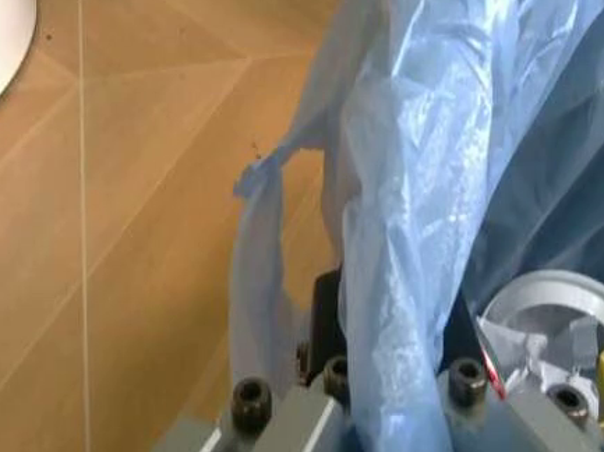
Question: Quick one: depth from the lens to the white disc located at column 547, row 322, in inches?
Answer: Approximately 8.8 in

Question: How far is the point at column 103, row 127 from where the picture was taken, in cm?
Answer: Approximately 54.0 cm

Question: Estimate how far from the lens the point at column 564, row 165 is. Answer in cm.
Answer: Approximately 20.0 cm

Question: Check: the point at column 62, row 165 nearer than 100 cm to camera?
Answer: Yes

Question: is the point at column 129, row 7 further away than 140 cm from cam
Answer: No

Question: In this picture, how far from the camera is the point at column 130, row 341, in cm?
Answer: Approximately 44.8 cm

